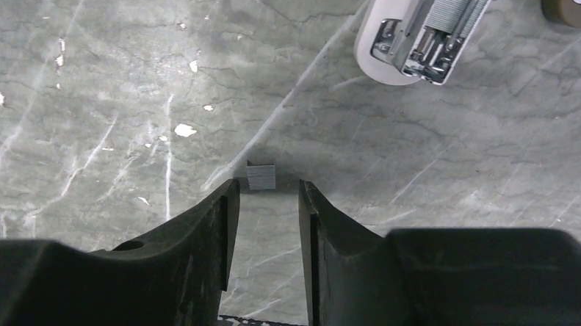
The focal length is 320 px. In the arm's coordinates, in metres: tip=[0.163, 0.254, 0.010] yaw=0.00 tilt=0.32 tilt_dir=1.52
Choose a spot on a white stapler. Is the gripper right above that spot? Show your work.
White stapler: pixel (427, 25)
Where the gripper would land: (269, 183)
Error right in the picture ≈ 0.048 m
Error up in the picture ≈ 0.076 m
Picture right, in the arm's axes = (cos(yaw), sin(yaw)) = (cos(0.00), sin(0.00)) = (1.000, 0.000)
Picture up, in the arm's axes = (-sin(yaw), cos(yaw)) = (0.000, 1.000)
Move = error right · picture right + error up · picture up = 0.048 · (1.000, 0.000) + 0.076 · (0.000, 1.000) = (0.048, 0.076) m
Goal = tip + move = (0.163, 0.254) + (0.048, 0.076) = (0.211, 0.330) m
Distance to move = √(0.048² + 0.076²) = 0.090 m
Lined up (within 0.02 m)? 0.090 ≥ 0.02, so no
